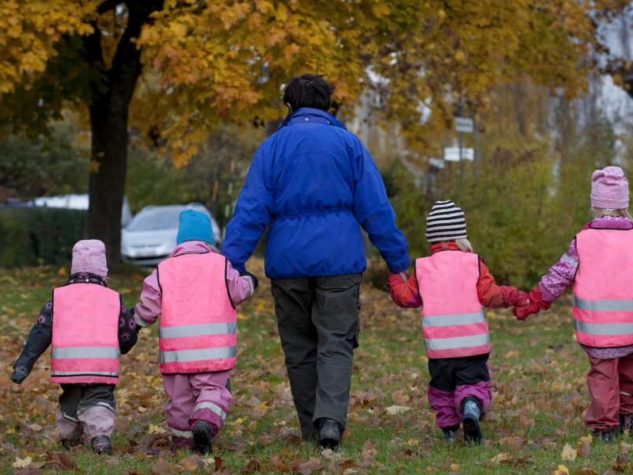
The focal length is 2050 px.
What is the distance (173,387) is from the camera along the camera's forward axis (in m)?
11.6

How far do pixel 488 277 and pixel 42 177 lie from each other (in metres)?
66.5

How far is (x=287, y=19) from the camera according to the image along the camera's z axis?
24876 millimetres

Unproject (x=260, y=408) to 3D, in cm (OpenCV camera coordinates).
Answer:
(-42, 128, 1537)

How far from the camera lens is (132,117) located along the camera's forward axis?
3682 cm

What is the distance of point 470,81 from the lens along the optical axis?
109 ft

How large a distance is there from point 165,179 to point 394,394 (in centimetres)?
6181

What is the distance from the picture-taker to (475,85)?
1289 inches

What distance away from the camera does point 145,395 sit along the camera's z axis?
16.6 metres

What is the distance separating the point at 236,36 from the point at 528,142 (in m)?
19.2

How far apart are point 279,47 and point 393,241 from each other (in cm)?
1332

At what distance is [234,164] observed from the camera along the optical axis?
251ft

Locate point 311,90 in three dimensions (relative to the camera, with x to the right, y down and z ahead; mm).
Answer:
(-30, -853, 11922)

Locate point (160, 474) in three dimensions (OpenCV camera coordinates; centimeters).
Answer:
(-80, 122, 1055)

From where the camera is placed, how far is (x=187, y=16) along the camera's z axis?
2574 centimetres

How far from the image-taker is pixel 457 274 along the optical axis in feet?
38.1

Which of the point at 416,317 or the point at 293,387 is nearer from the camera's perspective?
the point at 293,387

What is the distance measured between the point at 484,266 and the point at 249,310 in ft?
61.9

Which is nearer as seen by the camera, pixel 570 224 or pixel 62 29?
pixel 62 29

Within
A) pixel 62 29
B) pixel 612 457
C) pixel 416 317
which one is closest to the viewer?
pixel 612 457

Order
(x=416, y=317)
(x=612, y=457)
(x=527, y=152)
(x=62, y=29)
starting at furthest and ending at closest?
(x=527, y=152)
(x=416, y=317)
(x=62, y=29)
(x=612, y=457)

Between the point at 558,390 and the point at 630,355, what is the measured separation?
4.15m

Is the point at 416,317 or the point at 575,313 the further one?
the point at 416,317
